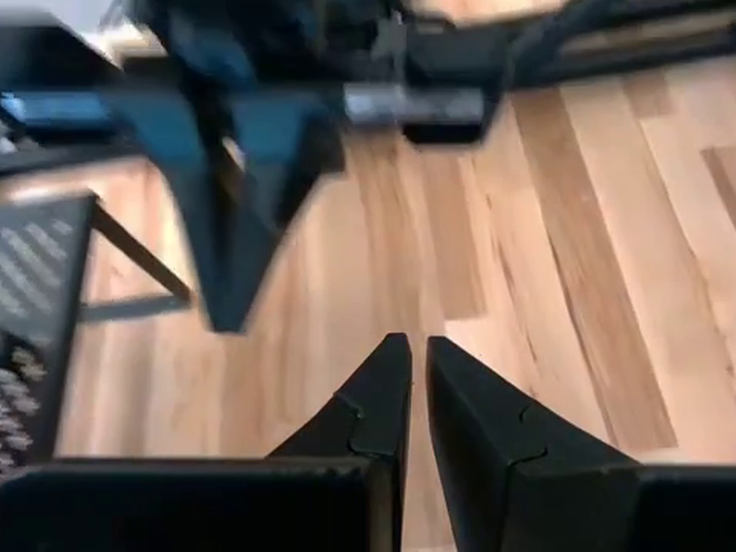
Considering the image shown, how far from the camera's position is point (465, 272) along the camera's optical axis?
0.376 metres

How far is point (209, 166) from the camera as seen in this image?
0.532 feet

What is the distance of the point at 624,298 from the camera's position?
1.144 ft

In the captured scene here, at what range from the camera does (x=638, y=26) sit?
439 millimetres

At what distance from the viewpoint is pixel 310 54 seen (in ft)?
0.544

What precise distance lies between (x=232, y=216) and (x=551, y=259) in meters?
0.271

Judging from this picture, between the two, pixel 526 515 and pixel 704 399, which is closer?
pixel 526 515

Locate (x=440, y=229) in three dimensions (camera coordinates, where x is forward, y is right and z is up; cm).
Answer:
(39.4, 5.8, 3.7)

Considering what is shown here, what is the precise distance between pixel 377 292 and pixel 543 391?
0.137 metres

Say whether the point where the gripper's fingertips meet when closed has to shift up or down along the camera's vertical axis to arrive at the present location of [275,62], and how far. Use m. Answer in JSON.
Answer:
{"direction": "up", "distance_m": 0.091}

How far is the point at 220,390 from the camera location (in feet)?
1.195

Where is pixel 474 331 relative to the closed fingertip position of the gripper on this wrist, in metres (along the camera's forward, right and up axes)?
(0.246, 0.065, -0.020)

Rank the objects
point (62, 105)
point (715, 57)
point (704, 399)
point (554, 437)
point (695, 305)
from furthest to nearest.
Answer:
1. point (715, 57)
2. point (695, 305)
3. point (704, 399)
4. point (62, 105)
5. point (554, 437)

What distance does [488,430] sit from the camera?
0.215 feet

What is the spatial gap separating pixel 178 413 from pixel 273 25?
0.292 metres

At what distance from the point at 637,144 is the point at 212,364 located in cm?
37.9

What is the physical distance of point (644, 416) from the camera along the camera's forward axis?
0.315 m

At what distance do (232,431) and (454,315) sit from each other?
7.05 inches

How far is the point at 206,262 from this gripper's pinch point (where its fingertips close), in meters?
0.083

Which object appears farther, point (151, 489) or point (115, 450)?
point (115, 450)

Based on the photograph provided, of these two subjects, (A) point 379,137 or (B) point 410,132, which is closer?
(B) point 410,132

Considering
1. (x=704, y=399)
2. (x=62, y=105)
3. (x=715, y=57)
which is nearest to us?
(x=62, y=105)

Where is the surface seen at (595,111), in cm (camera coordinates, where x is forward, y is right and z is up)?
(42.0, 19.4, 14.1)

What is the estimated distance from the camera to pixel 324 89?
0.152 meters

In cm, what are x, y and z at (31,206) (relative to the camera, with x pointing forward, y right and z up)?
(28.3, -19.2, 4.0)

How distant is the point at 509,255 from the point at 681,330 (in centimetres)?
12.6

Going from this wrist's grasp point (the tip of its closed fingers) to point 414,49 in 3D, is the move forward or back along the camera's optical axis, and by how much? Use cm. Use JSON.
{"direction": "forward", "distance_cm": 4.3}
